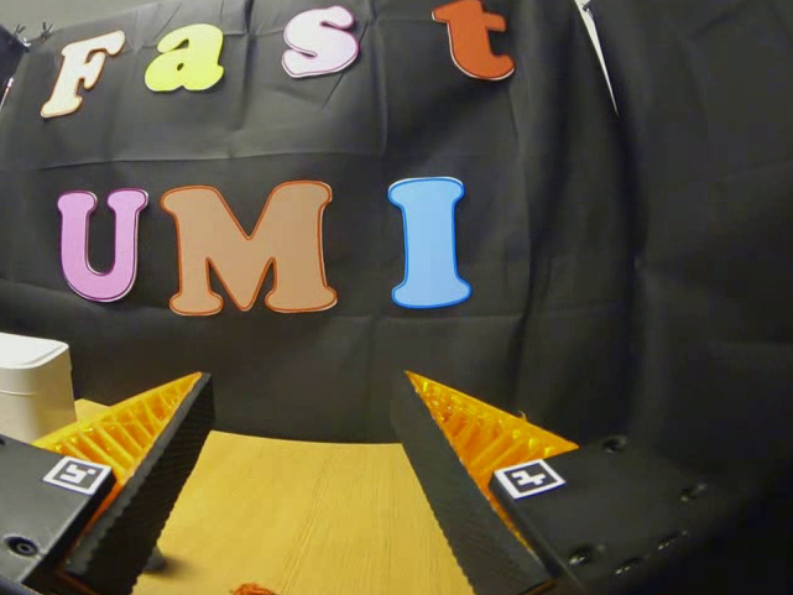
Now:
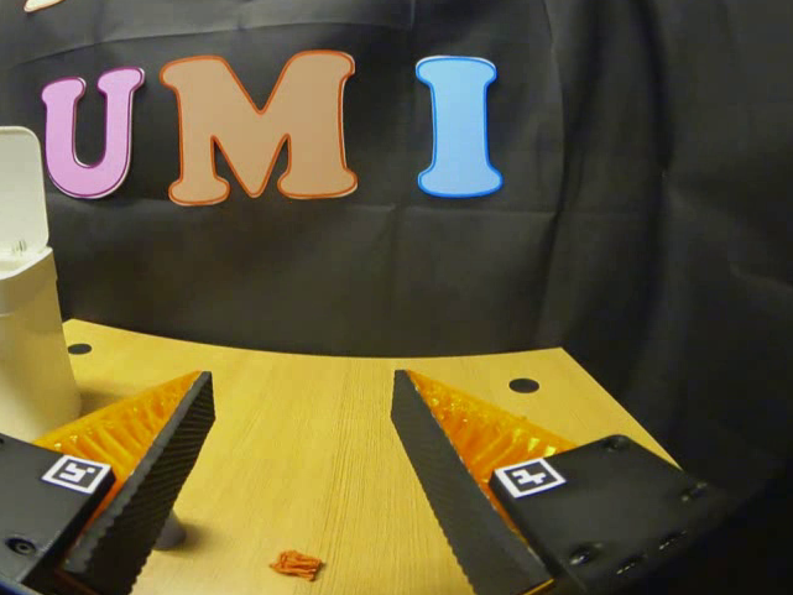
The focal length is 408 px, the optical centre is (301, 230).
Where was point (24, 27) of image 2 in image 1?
[40, 132]
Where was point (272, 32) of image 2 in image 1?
[259, 161]
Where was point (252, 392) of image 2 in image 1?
[239, 467]
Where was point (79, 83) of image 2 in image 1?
[91, 197]
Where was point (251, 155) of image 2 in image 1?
[241, 274]
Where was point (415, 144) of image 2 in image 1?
[388, 262]
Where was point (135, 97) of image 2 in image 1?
[140, 217]
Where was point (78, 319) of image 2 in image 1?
[88, 400]
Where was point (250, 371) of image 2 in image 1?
[240, 451]
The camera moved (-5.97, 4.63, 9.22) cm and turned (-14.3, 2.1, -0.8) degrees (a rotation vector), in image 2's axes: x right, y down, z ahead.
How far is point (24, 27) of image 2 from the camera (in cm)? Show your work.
Match in image 1: (40, 132)
Lens distortion: too large to triangulate
Estimated depth ≈ 78.1 cm
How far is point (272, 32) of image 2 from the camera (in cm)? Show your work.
Match in image 1: (259, 161)
Lens distortion: too large to triangulate
Estimated depth ≈ 67.8 cm
